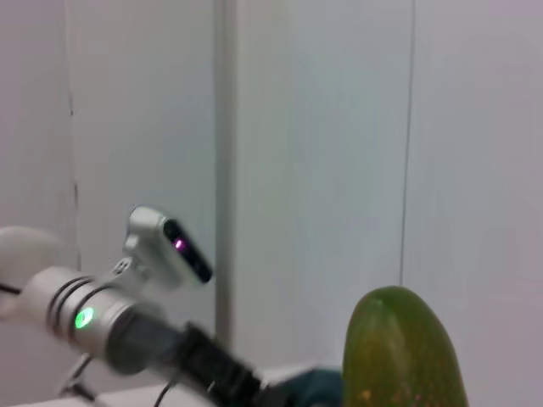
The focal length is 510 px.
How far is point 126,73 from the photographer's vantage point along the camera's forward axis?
3.625ft

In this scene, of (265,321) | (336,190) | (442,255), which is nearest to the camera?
(442,255)

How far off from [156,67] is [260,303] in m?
0.547

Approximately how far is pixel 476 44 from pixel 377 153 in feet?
0.621

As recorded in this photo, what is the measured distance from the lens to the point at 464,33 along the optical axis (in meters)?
0.488

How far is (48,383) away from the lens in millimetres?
1217

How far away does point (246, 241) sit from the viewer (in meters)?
1.099

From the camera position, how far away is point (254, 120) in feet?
3.288

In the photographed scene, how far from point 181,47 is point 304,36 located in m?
0.406

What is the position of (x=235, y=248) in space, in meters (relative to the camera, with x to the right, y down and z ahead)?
(-0.095, 0.100, 1.169)

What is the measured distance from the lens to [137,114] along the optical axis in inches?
44.23

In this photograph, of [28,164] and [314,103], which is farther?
[28,164]

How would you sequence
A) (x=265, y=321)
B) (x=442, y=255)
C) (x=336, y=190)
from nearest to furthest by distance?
(x=442, y=255), (x=336, y=190), (x=265, y=321)

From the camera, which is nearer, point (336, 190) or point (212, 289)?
point (336, 190)

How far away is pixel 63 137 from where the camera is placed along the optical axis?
1.130 meters

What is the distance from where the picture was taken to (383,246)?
64.0 centimetres

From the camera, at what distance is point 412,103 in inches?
22.39

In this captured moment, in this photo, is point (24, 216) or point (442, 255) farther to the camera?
point (24, 216)

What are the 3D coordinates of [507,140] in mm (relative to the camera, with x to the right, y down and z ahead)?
(201, -57, 453)

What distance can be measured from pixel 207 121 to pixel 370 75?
0.577 meters

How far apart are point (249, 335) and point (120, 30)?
0.704 m

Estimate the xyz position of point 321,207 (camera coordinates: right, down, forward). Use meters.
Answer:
(0.067, 0.003, 0.780)

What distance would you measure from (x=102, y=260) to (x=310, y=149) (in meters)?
0.623
